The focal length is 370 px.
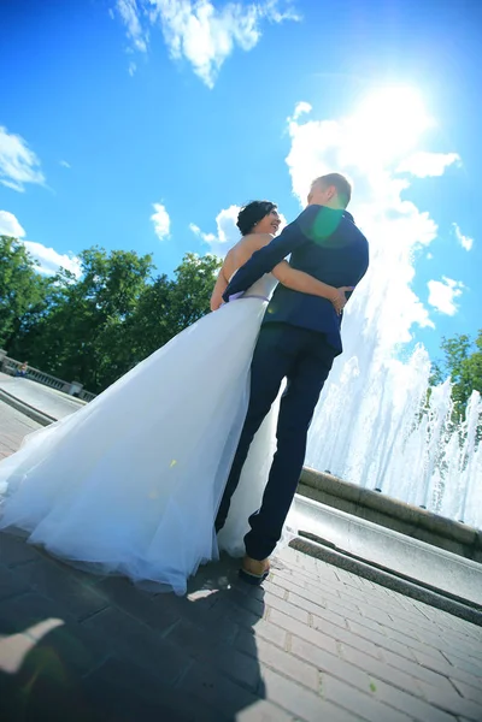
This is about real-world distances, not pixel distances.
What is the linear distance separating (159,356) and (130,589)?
1.32 meters

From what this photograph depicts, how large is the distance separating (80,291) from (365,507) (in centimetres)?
3758

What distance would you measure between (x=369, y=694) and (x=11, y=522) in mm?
1797

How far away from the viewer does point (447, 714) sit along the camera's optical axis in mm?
1543

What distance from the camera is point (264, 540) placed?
2.24m

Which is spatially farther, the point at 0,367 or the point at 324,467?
the point at 0,367

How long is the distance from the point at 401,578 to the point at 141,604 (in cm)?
342

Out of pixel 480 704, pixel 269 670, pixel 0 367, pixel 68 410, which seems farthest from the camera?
pixel 0 367

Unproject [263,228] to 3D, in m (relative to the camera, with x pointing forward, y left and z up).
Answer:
(2.99, -0.18, 1.07)

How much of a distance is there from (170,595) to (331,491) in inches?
181

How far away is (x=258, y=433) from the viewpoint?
2867mm

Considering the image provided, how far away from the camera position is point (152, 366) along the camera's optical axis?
2410mm

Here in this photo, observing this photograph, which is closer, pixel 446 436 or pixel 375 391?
pixel 375 391

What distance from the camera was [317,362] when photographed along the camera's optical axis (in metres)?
2.37

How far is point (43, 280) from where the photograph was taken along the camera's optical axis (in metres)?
47.3

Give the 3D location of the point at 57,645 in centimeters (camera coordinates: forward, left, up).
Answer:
(114, 56, -87)

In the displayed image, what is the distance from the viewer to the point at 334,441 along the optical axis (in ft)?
42.9

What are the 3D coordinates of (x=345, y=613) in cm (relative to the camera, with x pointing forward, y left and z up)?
(248, -69, -167)

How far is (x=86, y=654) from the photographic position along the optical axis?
1157 mm

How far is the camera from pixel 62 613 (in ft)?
4.35

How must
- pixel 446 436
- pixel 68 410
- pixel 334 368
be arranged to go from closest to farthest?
pixel 68 410, pixel 334 368, pixel 446 436

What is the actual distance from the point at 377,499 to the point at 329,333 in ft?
14.4

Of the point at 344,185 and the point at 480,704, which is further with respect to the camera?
the point at 344,185
